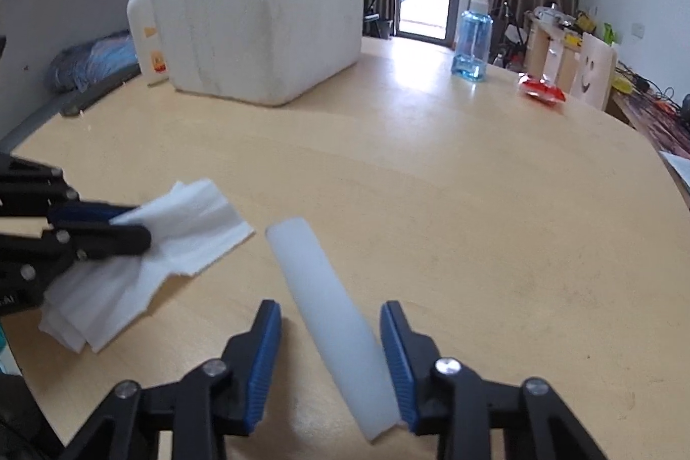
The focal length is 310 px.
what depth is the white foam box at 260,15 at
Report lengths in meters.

approximately 0.196 meters

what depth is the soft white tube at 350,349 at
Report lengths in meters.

approximately 0.120 meters

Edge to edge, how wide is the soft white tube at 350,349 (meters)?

approximately 0.023 meters

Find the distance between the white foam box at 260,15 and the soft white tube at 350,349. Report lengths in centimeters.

approximately 23.6 centimeters

